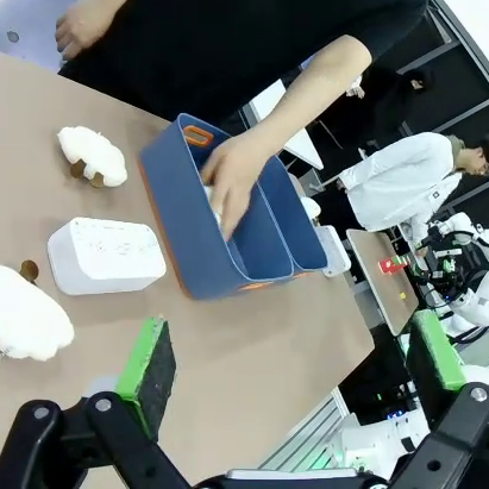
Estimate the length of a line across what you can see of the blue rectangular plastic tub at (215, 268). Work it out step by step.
True size ≈ 25.8 cm
Opposite edges: (172, 124), (245, 289)
Apparent size = √((245 - 172)² + (289 - 124)²) = 180 px
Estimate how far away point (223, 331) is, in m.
0.62
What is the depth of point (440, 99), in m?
4.16
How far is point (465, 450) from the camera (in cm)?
7.7
